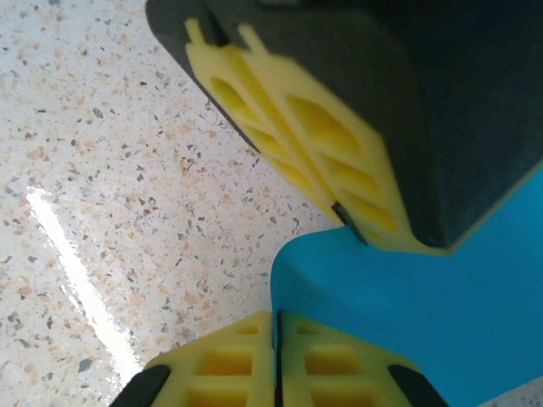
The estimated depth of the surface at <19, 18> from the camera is 125 millimetres.
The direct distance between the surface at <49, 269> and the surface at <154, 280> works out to 36 millimetres.
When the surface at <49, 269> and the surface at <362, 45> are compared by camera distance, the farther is the surface at <49, 269>.
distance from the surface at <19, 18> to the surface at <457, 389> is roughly 217 millimetres
